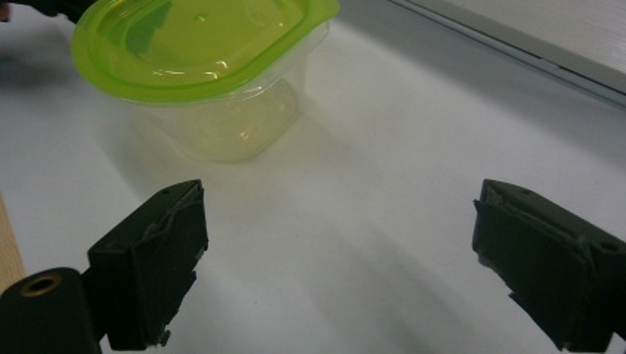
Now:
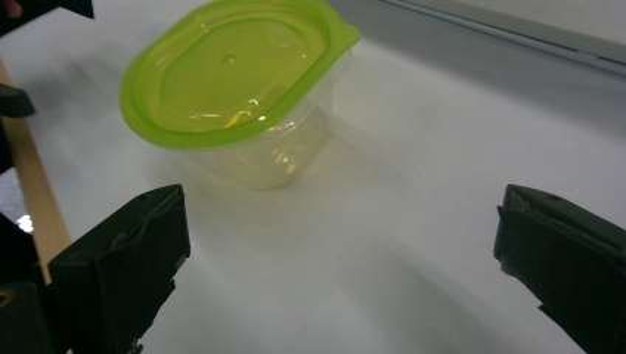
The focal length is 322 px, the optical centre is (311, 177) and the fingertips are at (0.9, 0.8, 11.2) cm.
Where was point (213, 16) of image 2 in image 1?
out of view
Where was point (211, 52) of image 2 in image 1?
[182, 8]
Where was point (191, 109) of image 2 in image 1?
[154, 65]
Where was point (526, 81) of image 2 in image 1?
[493, 82]
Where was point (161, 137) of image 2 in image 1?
[118, 89]
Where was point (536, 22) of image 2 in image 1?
[507, 26]
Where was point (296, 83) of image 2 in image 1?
[270, 47]
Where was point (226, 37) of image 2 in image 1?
out of view
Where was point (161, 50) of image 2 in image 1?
[126, 1]
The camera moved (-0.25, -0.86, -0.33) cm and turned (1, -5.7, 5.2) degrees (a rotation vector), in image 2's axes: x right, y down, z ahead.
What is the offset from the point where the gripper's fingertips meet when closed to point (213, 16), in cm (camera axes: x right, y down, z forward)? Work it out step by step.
Same point in image 1: out of view, so can't triangulate
Depth by eye ≈ 16.9 cm
Right of the camera = (x − centre x) × depth ÷ focal length = (213 − 311) × 16.9 ÷ 322 = -5.1 cm
Down from the camera = (y − centre y) × depth ÷ focal length = (16 − 177) × 16.9 ÷ 322 = -8.4 cm
From the fingertips = (right, down, depth) − fingertips = (-5.1, -8.4, 16.9) − (0.9, 0.8, 11.2) = (-6.0, -9.2, 5.7) cm
Between the fingers? no
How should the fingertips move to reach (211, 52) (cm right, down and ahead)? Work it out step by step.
Same point in image 1: (182, 8)
Lens distortion: small
Without the rotation = (182, 8) rotated by (-1, 5.7, -5.2) degrees = (205, 31)
Parallax in y = 31 − 52 = -21 px
Pixels from centre = 31 − 177 = -146 px
Depth = (focal length × move down − pixels from centre × move ahead) ÷ parallax = (322 × (-0.86) − (-146) × (-0.33)) ÷ (-21) = (-276.92 − 48.18) ÷ (-21) = -325.1 ÷ (-21) = 15.5 cm
Right of the camera = (x − centre x) × depth ÷ focal length = (211 − 311) × 15.5 ÷ 322 = -4.8 cm
Down from the camera = (y − centre y) × depth ÷ focal length = (52 − 177) × 15.5 ÷ 322 = -6.0 cm
From the fingertips = (right, down, depth) − fingertips = (-4.8, -6.0, 15.5) − (0.9, 0.8, 11.2) = (-5.7, -6.8, 4.3) cm
Between the fingers? no
